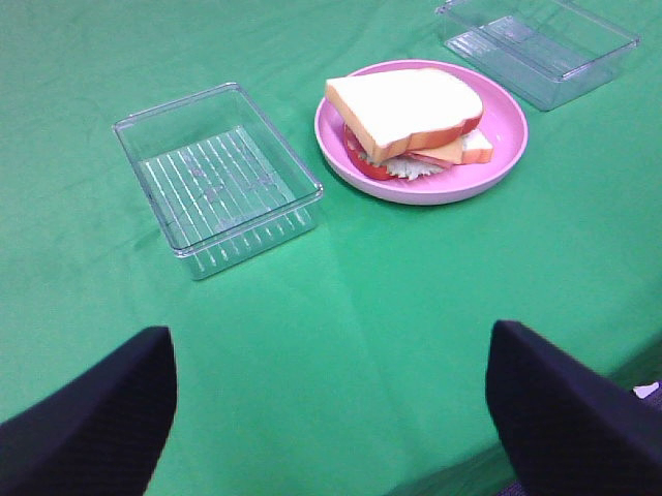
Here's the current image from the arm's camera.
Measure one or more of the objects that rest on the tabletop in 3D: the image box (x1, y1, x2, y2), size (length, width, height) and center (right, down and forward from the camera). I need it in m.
- clear plastic basket: [114, 83, 323, 279]; [0.189, 0.133, 0.047]; [-0.106, -0.070, 0.479] m

